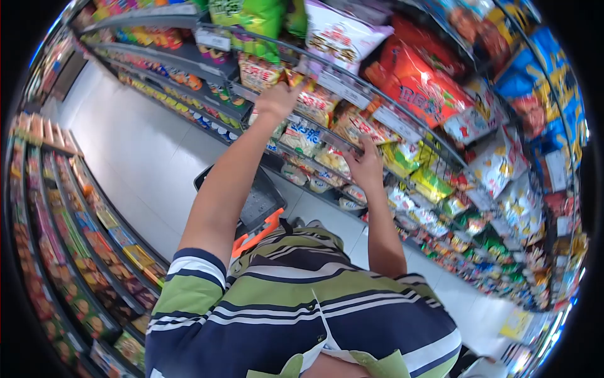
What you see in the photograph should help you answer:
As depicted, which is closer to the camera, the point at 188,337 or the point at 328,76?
the point at 188,337

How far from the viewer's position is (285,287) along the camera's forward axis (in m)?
0.265

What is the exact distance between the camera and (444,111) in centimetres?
23.8

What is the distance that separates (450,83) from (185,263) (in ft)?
1.550

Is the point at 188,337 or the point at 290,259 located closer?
the point at 188,337

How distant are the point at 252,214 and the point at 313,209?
490mm

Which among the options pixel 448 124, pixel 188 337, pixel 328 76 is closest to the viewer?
pixel 188 337

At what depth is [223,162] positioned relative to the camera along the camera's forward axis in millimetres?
316

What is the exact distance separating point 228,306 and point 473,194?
1.784ft

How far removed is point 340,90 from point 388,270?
16.32 inches

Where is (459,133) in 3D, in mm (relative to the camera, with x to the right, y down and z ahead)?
(382, -137, 337)

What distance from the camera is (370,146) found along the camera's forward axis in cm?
46.3

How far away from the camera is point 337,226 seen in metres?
1.811

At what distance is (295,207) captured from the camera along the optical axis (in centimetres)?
155.1

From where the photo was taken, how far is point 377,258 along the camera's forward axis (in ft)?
1.396

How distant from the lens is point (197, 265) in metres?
0.206

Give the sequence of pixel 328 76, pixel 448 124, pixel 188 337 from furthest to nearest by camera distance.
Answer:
pixel 448 124 > pixel 328 76 > pixel 188 337

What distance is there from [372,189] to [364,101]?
20.6 centimetres

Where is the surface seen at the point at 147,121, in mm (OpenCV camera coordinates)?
(-1700, -760, 1539)

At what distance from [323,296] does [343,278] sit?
0.057 meters

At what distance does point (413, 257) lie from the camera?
1.620 m

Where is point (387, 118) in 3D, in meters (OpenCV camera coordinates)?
(0.161, -0.134, 0.319)
